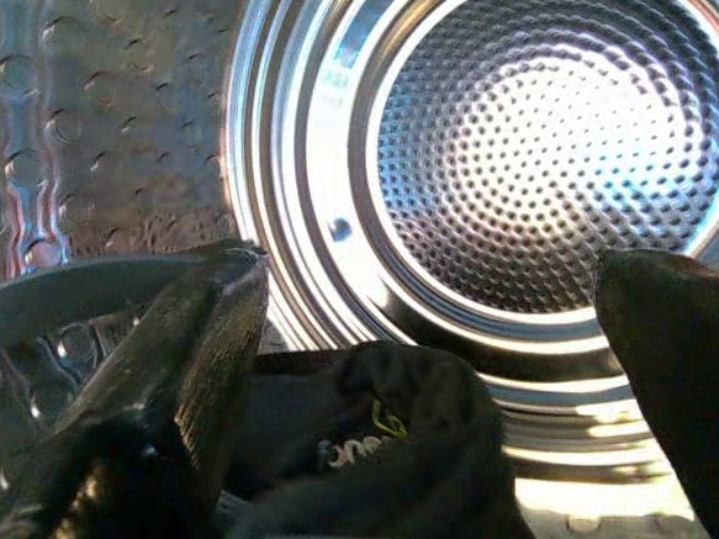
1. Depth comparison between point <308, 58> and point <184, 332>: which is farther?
Point <308, 58>.
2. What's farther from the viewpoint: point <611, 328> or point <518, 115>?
Point <518, 115>.
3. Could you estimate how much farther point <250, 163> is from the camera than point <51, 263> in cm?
About 18.9 cm.
